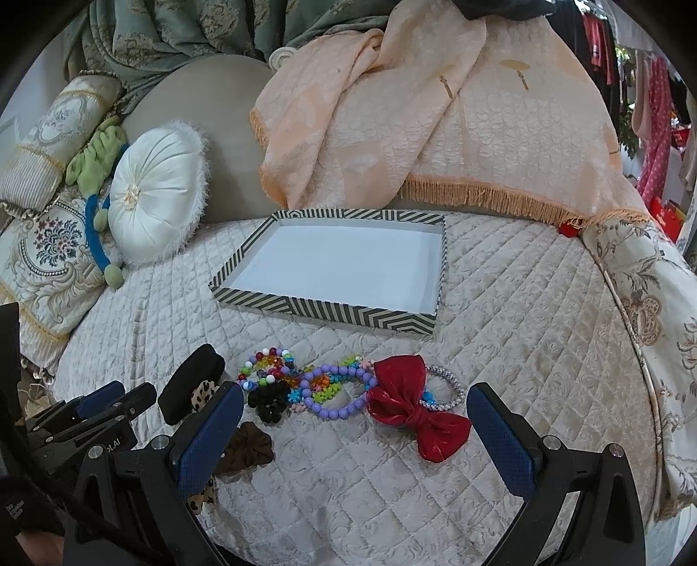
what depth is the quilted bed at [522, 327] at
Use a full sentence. In camera coordinates, the quilted bed at [522, 327] has a depth of 28.2 centimeters.
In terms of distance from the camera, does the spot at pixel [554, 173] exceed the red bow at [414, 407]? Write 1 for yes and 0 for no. 1
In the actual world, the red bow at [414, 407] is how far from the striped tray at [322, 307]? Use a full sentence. As the crow flies, the red bow at [414, 407] to the striped tray at [322, 307] is 15.8 centimeters.
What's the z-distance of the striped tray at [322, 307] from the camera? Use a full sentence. The striped tray at [322, 307] lies at roughly 31.3 centimeters from the camera.
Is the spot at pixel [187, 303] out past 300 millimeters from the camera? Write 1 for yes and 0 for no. 1
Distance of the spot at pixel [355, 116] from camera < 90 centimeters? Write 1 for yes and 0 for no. 1
